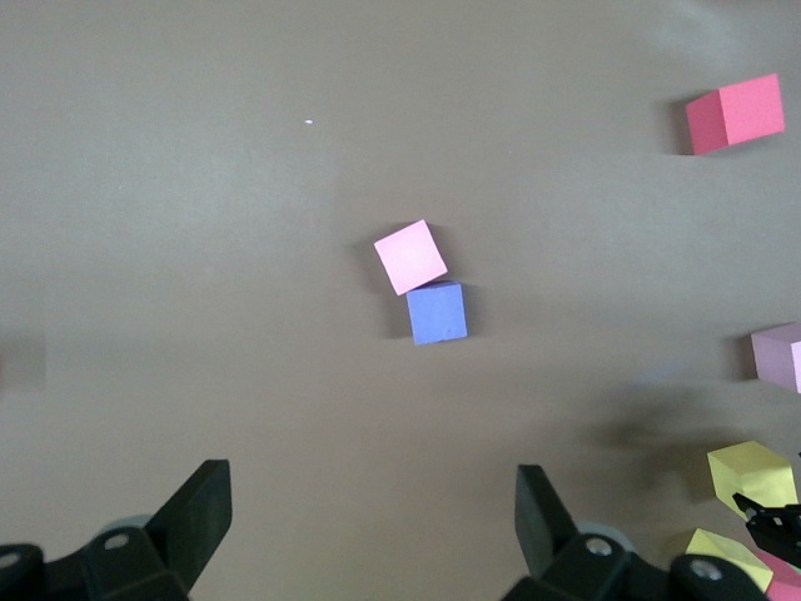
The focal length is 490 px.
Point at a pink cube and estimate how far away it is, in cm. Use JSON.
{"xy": [744, 112], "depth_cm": 50.3}
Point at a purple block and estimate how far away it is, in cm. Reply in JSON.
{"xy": [777, 347], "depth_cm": 55.4}
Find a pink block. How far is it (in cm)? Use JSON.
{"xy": [413, 262], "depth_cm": 52.0}
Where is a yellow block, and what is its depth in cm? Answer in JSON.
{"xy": [705, 544], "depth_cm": 60.6}
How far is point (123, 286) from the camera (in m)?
0.581
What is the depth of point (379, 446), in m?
0.610
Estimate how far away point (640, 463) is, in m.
0.616
